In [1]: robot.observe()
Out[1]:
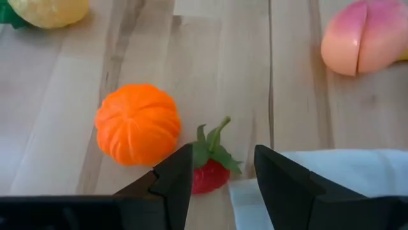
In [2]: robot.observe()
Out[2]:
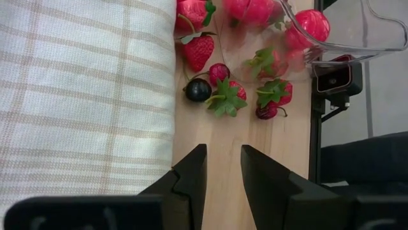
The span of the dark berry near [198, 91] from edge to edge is 2.4 centimetres.
